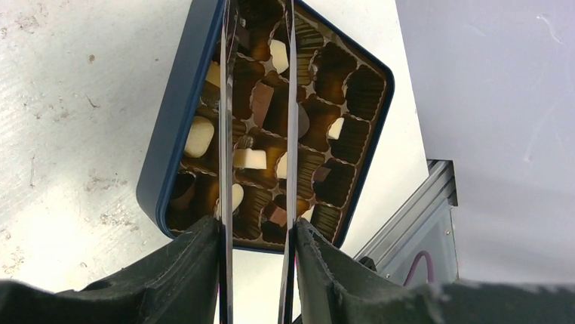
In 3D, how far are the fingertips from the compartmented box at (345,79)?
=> It measures 191 millimeters.
